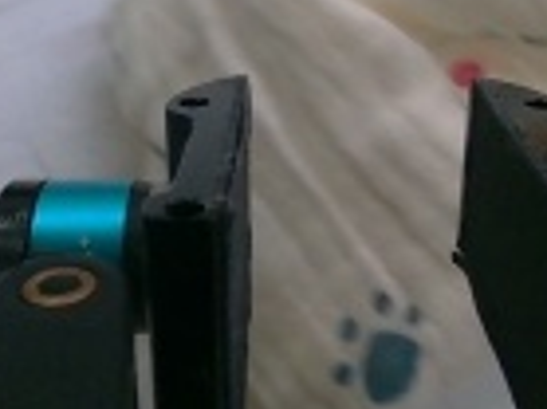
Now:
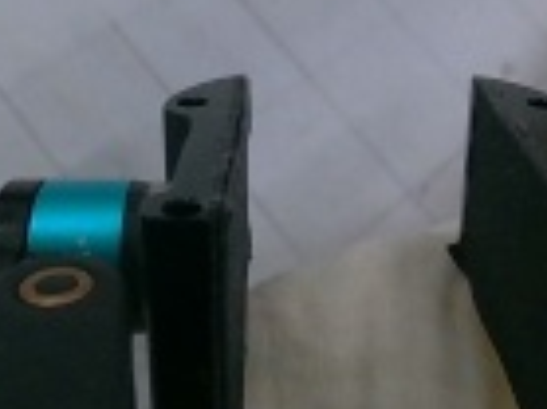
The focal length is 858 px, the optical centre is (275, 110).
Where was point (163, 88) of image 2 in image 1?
hidden
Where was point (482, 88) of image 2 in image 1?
on the gripper
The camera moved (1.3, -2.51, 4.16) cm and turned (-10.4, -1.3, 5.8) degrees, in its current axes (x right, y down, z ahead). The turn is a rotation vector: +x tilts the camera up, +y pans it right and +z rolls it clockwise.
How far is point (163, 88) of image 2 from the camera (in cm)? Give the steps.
In image 1: hidden, so can't triangulate
Estimated depth ~ 12.9 cm
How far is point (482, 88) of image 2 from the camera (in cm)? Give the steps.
In image 1: it moves with the camera, so can't triangulate
Estimated depth ~ 9.9 cm
